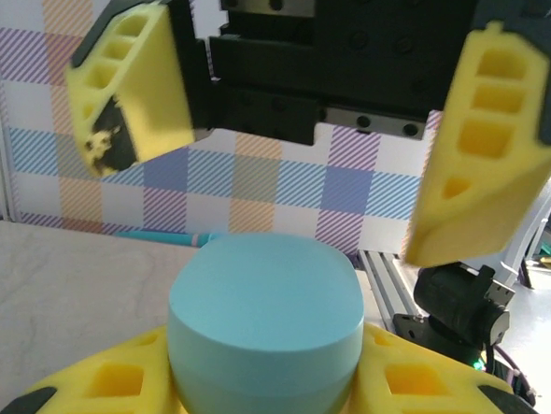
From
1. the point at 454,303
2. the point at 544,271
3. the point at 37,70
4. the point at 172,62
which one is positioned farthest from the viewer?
the point at 544,271

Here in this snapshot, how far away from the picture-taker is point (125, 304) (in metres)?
0.491

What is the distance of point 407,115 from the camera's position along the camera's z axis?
153 mm

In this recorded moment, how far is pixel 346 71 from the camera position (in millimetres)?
141

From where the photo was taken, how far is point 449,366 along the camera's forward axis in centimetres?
6.7

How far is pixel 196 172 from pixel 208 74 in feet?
1.830

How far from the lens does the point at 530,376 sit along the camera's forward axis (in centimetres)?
46.8

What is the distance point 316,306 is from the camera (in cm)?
6.8

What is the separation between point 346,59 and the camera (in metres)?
0.138

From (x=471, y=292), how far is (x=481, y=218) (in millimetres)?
335

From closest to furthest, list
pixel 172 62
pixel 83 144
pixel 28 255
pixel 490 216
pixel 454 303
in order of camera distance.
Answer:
pixel 490 216, pixel 83 144, pixel 172 62, pixel 454 303, pixel 28 255

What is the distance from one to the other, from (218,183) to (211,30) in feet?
0.892

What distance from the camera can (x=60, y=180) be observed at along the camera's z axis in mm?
721

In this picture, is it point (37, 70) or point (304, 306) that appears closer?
point (304, 306)

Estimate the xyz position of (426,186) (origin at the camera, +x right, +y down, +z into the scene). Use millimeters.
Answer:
(33, -5, 83)

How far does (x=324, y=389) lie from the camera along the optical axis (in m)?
0.063

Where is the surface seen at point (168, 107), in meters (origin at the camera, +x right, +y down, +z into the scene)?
(-0.041, -0.038, 0.139)

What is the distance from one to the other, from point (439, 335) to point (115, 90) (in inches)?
16.90

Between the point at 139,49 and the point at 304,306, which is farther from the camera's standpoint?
the point at 139,49

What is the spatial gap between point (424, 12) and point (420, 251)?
83mm

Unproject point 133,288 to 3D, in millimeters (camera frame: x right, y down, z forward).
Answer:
(-209, 119, 528)

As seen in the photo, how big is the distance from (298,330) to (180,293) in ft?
0.081

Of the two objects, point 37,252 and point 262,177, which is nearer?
point 37,252
